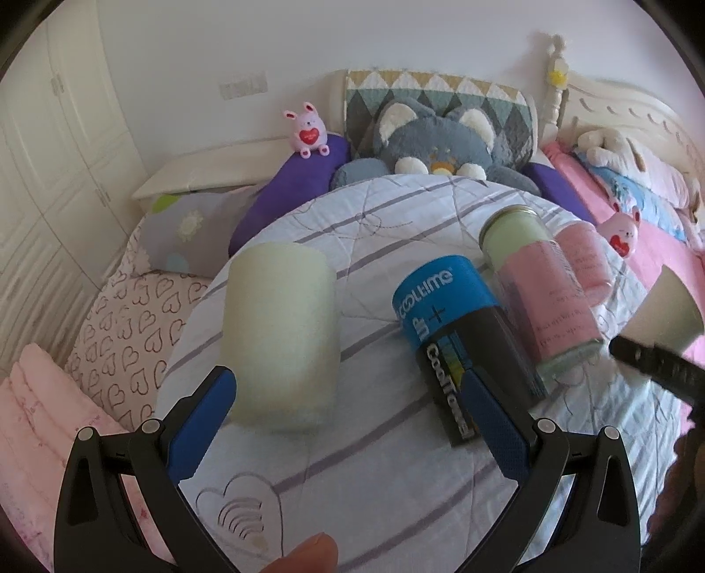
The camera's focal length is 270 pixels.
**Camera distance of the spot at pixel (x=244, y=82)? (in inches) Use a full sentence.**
The depth at the spot at pixel (x=244, y=82) is 35.5 in.

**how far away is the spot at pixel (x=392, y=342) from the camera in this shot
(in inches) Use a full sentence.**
The spot at pixel (x=392, y=342) sits 7.7 in from the camera.

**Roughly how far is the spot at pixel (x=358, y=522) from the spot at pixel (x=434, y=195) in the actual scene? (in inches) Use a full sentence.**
The spot at pixel (x=358, y=522) and the spot at pixel (x=434, y=195) are 13.1 in apart.

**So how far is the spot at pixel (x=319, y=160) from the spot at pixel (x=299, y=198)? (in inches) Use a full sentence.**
The distance separating the spot at pixel (x=319, y=160) and the spot at pixel (x=299, y=198) is roughly 7.6 in.

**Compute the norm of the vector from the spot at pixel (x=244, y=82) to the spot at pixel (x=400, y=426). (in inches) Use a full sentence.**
The vector from the spot at pixel (x=244, y=82) to the spot at pixel (x=400, y=426) has a length of 53.6 in.

